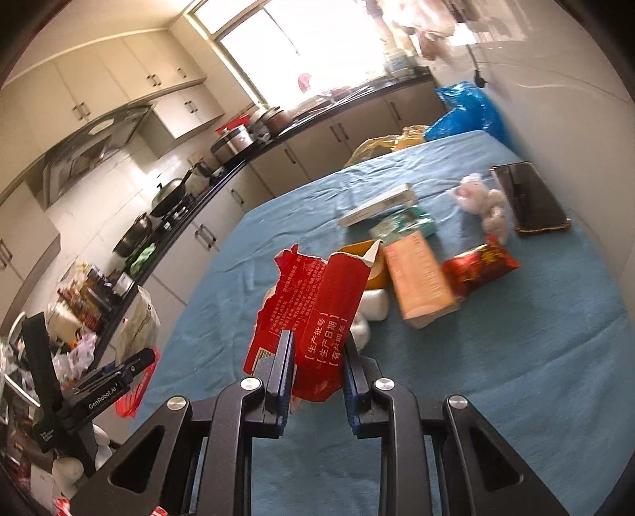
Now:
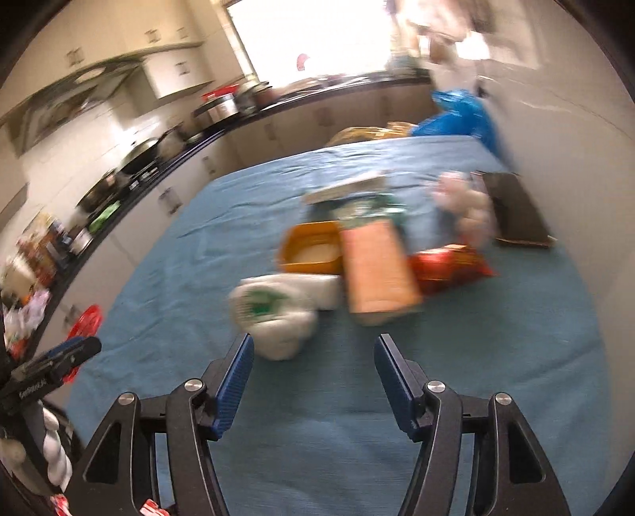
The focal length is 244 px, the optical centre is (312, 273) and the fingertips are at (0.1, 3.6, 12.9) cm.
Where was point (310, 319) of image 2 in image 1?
[363, 330]
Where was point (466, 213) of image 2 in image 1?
[489, 212]
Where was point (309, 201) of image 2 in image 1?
[347, 223]
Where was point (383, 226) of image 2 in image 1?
[417, 237]
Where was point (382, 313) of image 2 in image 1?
[427, 316]
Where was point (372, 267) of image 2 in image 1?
[413, 277]
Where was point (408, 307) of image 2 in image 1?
[449, 307]
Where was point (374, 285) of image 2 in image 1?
[417, 293]
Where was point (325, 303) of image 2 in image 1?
[376, 315]
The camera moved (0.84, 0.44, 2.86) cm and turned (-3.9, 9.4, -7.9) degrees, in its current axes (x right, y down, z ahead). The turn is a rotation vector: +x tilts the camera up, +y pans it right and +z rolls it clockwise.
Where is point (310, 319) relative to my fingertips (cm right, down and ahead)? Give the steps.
In image 1: (363, 330)
Lens distortion: small
With the camera's turn undone = (363, 330) rotated by (3.9, -9.4, 7.9) degrees = (315, 315)
Parallax in x = 315 - 310 = 5 px, too small to triangulate
Estimated depth ~ 18.4 cm
Right of the camera = (x - centre x) * depth / focal length = (310 - 312) * 18.4 / 244 = -0.2 cm
Down from the camera = (y - centre y) * depth / focal length = (319 - 273) * 18.4 / 244 = 3.5 cm
Offset = (right, down, depth) - fingertips = (-0.2, 3.5, 18.4) - (0.1, 3.6, 12.9) = (-0.3, -0.1, 5.5) cm
Is that point where the fingertips would close? no
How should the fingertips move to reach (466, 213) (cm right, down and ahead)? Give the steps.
In image 1: (489, 212)
Lens distortion: too large to triangulate
Estimated depth ~ 21.7 cm
Right of the camera ~ 16.5 cm
Down from the camera ~ -6.5 cm
Offset = (right, down, depth) - fingertips = (16.5, -6.5, 21.7) - (0.1, 3.6, 12.9) = (16.4, -10.1, 8.8) cm
Is that point where the fingertips would close? no
